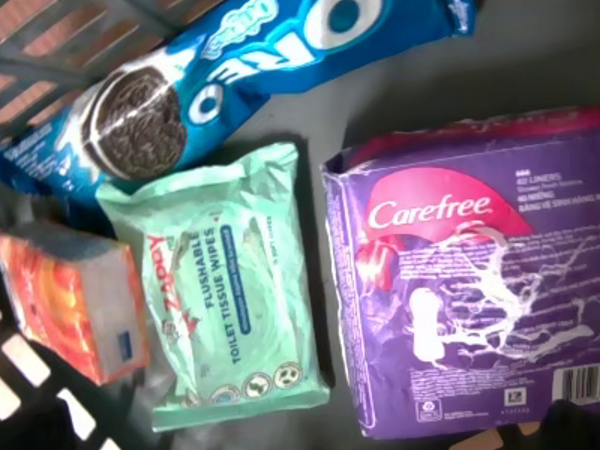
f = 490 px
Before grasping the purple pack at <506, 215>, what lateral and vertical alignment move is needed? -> Right 7.0 centimetres, up 1.1 centimetres.
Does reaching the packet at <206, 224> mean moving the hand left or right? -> Left.
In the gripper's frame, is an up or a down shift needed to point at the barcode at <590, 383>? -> Down.
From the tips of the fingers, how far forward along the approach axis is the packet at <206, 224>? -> 11.3 centimetres.
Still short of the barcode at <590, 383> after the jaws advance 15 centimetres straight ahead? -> No.
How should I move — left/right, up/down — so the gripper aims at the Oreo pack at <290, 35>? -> Left 0.4 centimetres, up 6.6 centimetres.
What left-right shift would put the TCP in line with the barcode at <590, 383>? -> Right 11.3 centimetres.
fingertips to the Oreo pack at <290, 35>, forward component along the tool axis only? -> 11.6 centimetres.
